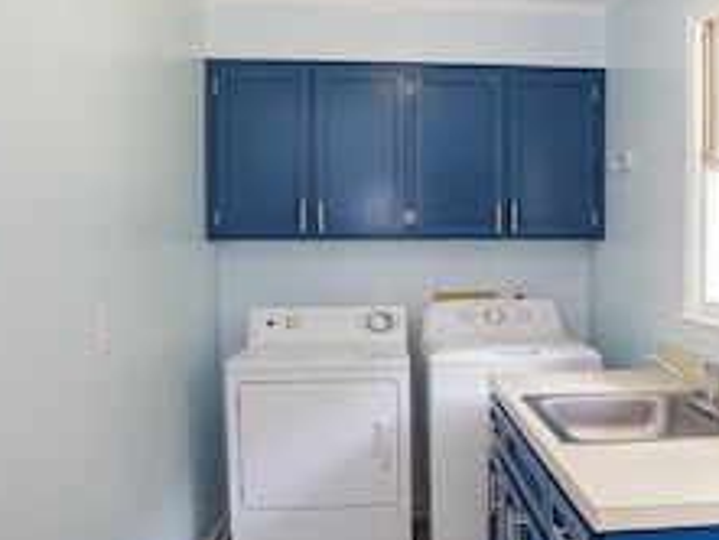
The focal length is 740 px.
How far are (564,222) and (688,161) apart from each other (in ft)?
3.28

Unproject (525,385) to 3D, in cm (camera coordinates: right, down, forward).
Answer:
(58, 38, 237)

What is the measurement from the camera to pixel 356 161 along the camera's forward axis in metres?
3.39

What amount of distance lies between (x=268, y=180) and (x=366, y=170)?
43cm

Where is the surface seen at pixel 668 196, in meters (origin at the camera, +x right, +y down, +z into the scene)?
(1.13, -0.27, 2.48)

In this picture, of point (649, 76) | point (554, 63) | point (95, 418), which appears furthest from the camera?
point (554, 63)

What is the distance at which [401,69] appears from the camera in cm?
334

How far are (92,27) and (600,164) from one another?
209cm

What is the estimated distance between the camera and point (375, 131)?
3.37 meters

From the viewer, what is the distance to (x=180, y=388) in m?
3.07

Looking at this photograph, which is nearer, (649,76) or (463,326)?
(649,76)

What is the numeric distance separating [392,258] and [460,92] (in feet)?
2.77

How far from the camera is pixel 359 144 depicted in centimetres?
339

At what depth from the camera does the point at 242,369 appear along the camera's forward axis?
2988 millimetres

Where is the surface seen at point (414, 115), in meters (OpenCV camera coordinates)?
(0.30, -0.69, 3.35)

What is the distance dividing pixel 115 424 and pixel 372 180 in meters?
1.55

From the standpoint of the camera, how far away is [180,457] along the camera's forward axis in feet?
9.87

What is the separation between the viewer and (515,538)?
2.03 m

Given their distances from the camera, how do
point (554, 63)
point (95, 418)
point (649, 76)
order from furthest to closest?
point (554, 63) → point (649, 76) → point (95, 418)

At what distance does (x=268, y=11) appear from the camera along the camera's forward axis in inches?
136

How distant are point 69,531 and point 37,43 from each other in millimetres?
1146

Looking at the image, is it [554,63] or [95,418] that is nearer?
[95,418]

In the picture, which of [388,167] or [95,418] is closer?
[95,418]
